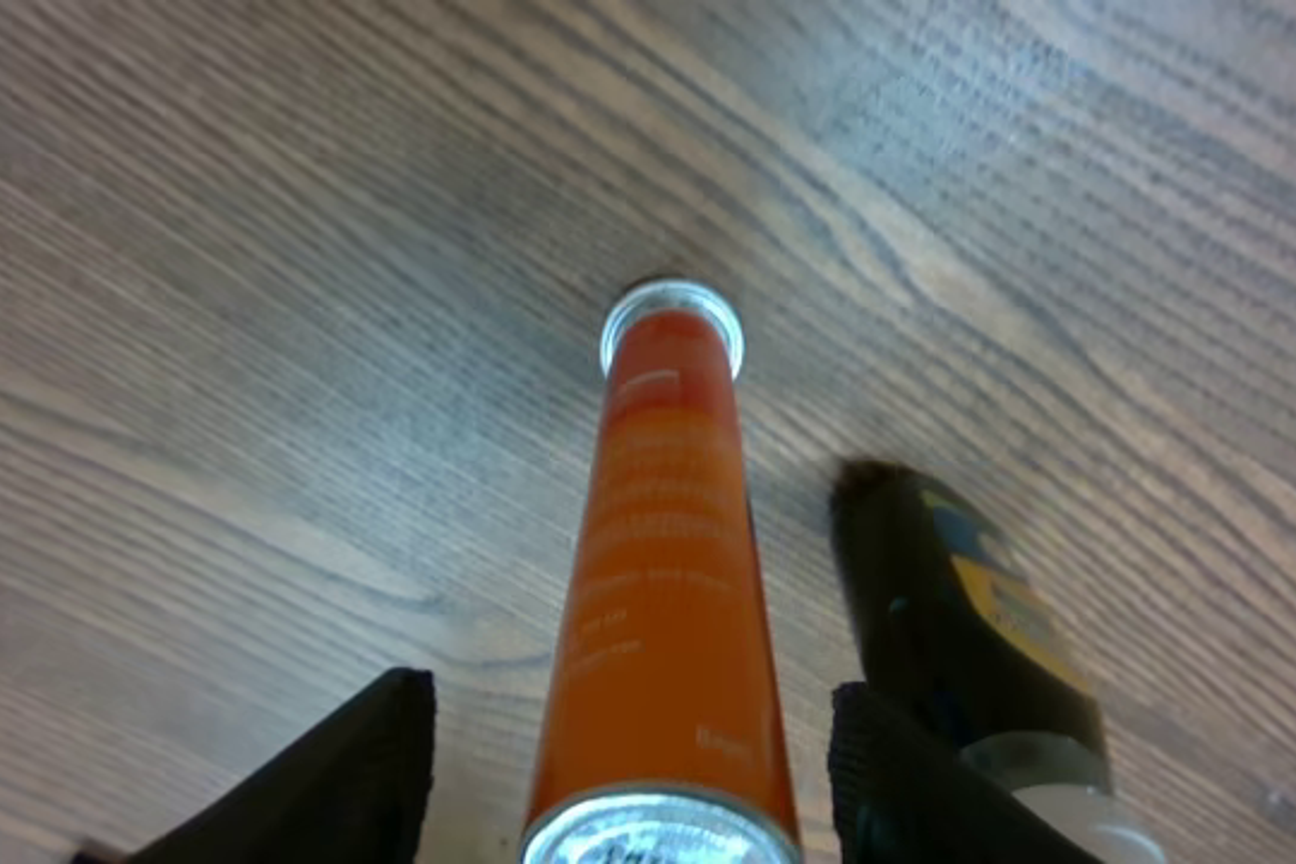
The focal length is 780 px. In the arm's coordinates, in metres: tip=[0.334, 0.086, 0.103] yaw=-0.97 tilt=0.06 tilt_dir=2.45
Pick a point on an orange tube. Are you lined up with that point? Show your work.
Orange tube: at (661, 764)
Going straight down, the gripper lands at: (650, 367)
Error right in the picture: about 0.005 m
Error up in the picture: about 0.012 m, after correcting for the viewing angle (in raw pixels, the point is below the landing spot)
Picture right, in the arm's axes = (cos(yaw), sin(yaw)) = (cos(-0.97), sin(-0.97)) = (0.565, -0.825)
Picture up, in the arm's axes = (-sin(yaw), cos(yaw)) = (0.825, 0.565)
Move = error right * picture right + error up * picture up = 0.005 * (0.565, -0.825) + 0.012 * (0.825, 0.565) = (0.013, 0.003) m
Goal = tip + move = (0.334, 0.086) + (0.013, 0.003) = (0.347, 0.089) m
Length of the move = sqrt(0.013^2 + 0.003^2) = 0.013 m
Lined up (within 0.02 m)? 0.013 < 0.02, so yes
